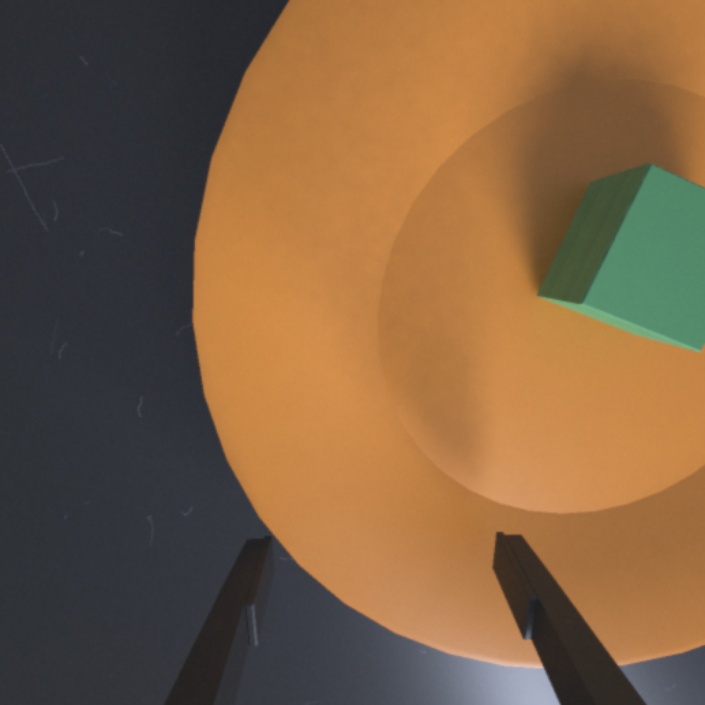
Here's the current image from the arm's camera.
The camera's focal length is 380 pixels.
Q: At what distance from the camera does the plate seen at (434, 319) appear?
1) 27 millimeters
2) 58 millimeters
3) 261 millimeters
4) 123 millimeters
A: 4
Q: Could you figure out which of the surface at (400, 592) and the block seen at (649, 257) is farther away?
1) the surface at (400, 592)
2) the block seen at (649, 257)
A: 1
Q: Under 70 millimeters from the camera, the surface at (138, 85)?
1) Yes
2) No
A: 2
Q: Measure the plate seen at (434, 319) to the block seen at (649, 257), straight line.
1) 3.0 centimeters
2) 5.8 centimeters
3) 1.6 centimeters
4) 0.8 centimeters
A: 2
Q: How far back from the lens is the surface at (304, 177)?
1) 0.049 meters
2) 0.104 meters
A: 2
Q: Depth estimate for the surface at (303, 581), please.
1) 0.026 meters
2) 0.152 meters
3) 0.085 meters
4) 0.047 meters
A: 2
